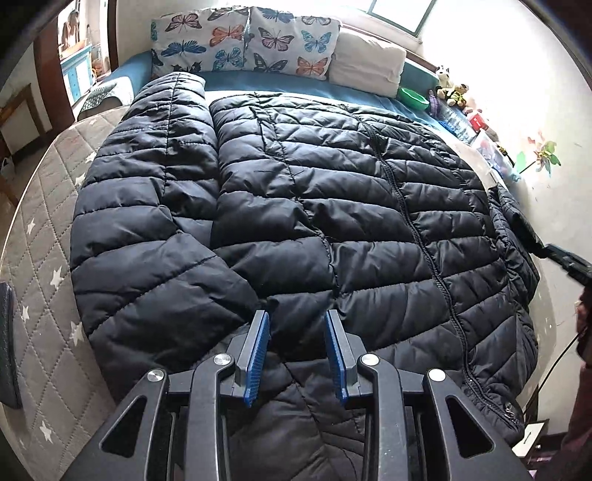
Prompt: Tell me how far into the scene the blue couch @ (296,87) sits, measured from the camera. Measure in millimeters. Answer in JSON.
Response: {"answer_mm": 1197}

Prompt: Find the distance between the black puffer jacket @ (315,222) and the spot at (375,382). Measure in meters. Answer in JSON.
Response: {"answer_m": 0.163}

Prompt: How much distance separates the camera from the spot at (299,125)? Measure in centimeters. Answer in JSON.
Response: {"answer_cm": 27.9}

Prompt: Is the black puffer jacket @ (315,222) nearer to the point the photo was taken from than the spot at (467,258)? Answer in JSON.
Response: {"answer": true}

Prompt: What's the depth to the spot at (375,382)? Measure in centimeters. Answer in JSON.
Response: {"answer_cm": 6.5}

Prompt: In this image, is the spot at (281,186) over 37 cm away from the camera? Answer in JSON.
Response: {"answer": false}

